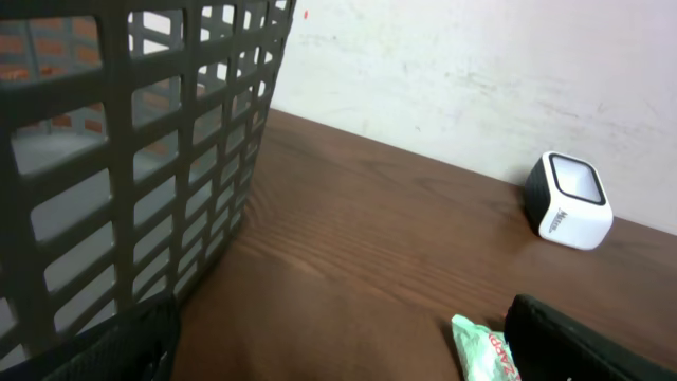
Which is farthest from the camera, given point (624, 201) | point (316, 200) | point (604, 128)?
point (624, 201)

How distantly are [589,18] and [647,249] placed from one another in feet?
1.172

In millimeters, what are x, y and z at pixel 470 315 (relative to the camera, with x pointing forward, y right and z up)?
(328, 124, -120)

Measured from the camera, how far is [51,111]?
0.083 m

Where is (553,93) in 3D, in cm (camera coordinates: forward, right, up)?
(52.2, 32.6, 14.9)

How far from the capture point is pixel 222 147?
208mm

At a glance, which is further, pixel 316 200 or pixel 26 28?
pixel 316 200

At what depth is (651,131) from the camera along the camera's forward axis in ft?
1.704

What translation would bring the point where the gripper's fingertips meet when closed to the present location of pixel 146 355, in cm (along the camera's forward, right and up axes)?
(-1.1, -4.7, -0.7)

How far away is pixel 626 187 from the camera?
22.27 inches

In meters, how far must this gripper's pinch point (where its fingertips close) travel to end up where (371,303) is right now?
0.230

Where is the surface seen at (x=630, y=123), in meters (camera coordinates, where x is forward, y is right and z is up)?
(0.520, 0.443, 0.104)

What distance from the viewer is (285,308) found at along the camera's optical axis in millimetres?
288

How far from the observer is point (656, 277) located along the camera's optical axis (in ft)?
1.514

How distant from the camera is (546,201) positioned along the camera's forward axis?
0.463 meters

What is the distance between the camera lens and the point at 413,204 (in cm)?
46.7

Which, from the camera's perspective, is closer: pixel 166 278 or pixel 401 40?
pixel 166 278

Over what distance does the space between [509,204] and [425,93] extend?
221 millimetres

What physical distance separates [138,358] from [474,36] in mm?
563

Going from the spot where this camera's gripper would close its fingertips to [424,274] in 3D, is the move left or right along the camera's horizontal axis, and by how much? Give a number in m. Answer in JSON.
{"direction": "right", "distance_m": 0.089}

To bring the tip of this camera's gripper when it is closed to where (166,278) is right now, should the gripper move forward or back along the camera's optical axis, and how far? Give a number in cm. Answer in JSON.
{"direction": "forward", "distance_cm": 10.9}

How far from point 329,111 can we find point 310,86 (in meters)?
0.054

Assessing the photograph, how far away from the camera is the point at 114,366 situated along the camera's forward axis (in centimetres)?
7.4

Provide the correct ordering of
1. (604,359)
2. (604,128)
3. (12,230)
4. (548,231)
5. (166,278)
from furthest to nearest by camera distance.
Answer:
1. (604,128)
2. (548,231)
3. (166,278)
4. (12,230)
5. (604,359)

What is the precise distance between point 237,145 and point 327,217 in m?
0.186

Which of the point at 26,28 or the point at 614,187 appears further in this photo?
the point at 614,187

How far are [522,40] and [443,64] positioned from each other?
0.113 metres
